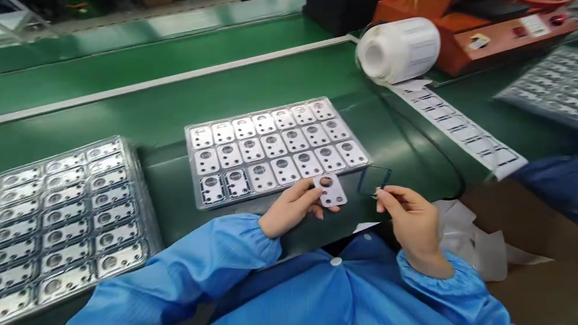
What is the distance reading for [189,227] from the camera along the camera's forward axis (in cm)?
35.4

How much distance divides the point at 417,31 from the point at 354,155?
0.350 m

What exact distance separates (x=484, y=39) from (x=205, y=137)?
0.646 meters

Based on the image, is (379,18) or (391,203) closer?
(391,203)

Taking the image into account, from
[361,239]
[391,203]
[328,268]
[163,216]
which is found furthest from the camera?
[361,239]

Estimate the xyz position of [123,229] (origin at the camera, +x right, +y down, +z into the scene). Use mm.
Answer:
(-261, 139, 325)

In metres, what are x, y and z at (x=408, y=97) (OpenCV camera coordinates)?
(0.291, -0.210, 0.418)

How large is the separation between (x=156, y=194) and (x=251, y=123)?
0.834 ft

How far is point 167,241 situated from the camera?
33.8 centimetres

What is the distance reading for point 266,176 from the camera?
347 mm

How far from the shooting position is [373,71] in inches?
16.92

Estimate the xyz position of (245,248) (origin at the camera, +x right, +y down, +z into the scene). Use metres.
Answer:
(-0.053, 0.140, 0.249)

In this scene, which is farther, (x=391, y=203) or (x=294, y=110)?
(x=294, y=110)

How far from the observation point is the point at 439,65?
398mm

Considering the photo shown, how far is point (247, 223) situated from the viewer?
27.3 centimetres

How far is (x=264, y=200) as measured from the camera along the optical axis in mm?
360

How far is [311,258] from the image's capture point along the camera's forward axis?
1.141ft

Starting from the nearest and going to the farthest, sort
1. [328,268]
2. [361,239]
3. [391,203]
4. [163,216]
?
[391,203] → [328,268] → [163,216] → [361,239]

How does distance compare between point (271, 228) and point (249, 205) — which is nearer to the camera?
point (271, 228)

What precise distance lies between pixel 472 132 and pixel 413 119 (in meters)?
0.124

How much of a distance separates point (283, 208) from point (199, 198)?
0.511 ft

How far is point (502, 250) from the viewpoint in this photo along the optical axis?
0.641 metres

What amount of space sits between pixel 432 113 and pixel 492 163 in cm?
17.3
